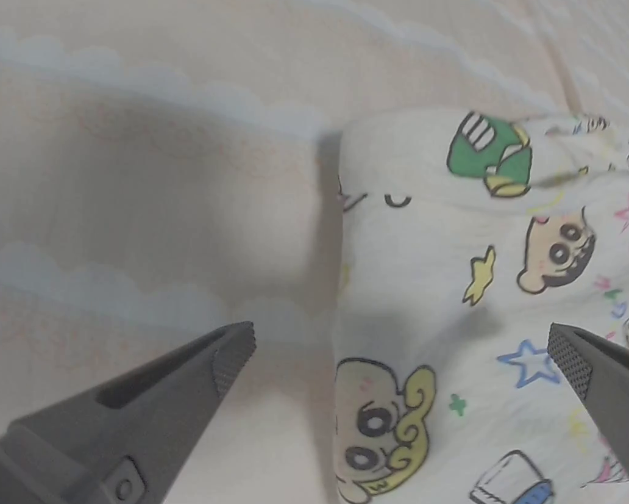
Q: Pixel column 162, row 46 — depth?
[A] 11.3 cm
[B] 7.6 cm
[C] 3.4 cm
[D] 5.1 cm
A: A
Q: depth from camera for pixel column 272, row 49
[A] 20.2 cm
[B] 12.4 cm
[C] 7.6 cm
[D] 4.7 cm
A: B
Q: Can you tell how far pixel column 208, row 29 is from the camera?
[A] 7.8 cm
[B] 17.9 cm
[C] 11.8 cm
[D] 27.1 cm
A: C
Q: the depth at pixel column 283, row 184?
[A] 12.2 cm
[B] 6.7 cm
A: A
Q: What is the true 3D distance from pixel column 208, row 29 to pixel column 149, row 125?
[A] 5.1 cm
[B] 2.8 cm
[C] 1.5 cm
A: A
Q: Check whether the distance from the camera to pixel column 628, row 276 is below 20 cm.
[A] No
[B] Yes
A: B
